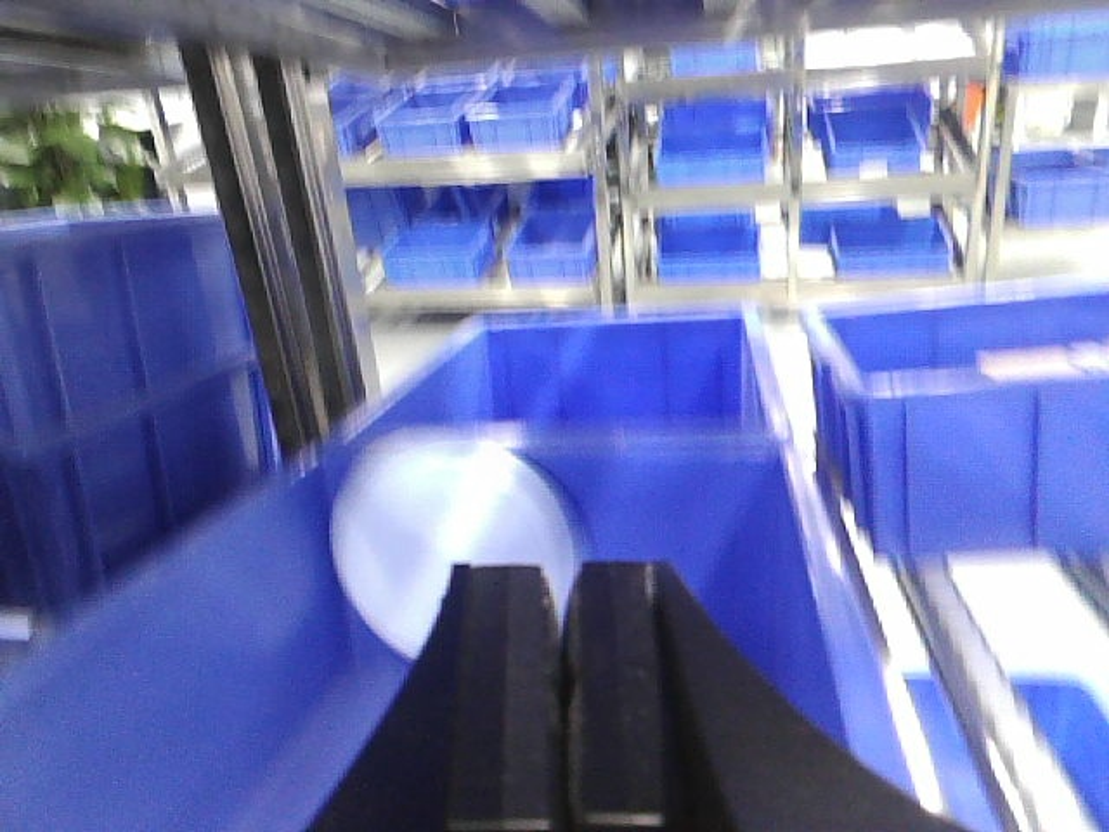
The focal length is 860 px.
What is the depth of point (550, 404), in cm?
104.7
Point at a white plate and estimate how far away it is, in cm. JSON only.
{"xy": [454, 533], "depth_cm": 59.5}
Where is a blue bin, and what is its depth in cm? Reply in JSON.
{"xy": [674, 503], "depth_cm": 59.3}
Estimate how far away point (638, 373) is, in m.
1.022
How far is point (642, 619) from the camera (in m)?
0.100
